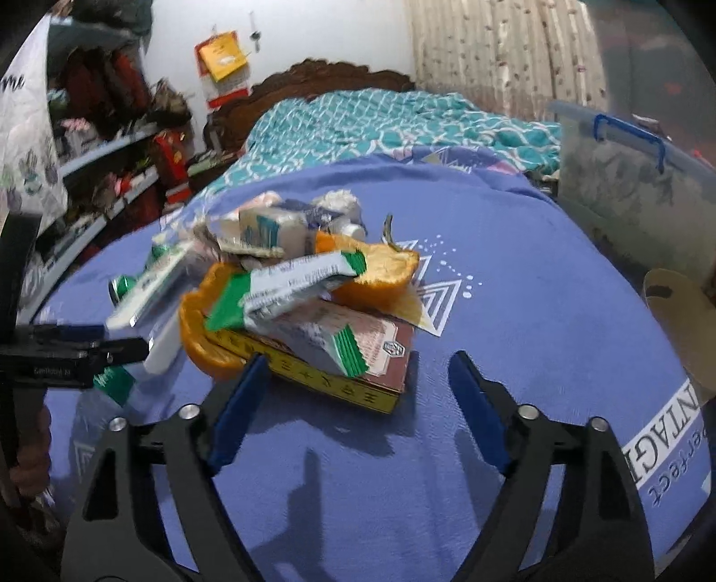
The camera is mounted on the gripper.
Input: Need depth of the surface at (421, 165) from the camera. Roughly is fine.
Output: It's about 19 inches away.
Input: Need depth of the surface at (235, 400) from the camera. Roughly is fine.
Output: It's about 3 inches away.
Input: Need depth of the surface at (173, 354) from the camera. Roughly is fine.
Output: It's about 8 inches away.
